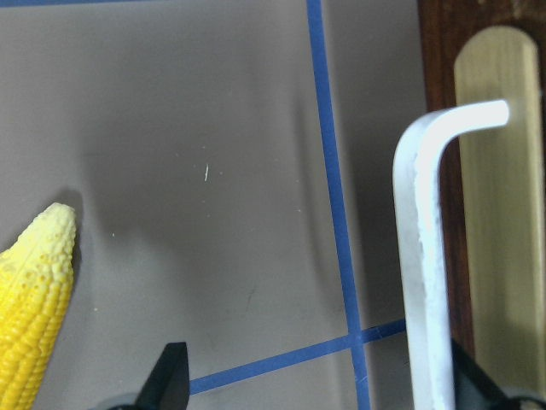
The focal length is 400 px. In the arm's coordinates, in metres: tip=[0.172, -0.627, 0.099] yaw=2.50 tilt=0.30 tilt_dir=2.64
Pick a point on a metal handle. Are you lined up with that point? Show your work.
Metal handle: pixel (418, 256)
Going straight down, the gripper lands at: (250, 284)
Gap right in the image: about 0.023 m
Gap up in the image: about 0.044 m
Image right, in the arm's axes = (cos(yaw), sin(yaw)) = (cos(2.50), sin(2.50)) = (-0.801, 0.598)
Image up, in the arm's axes = (-sin(yaw), cos(yaw)) = (-0.598, -0.801)
Move = gap right * image right + gap up * image up = 0.023 * (-0.801, 0.598) + 0.044 * (-0.598, -0.801) = (-0.045, -0.021) m
New position = tip + move = (0.172, -0.627) + (-0.045, -0.021) = (0.127, -0.648) m
Distance to move = sqrt((-0.045)^2 + (-0.021)^2) = 0.050 m
Lined up (within 0.02 m)? 0.050 >= 0.02, so no
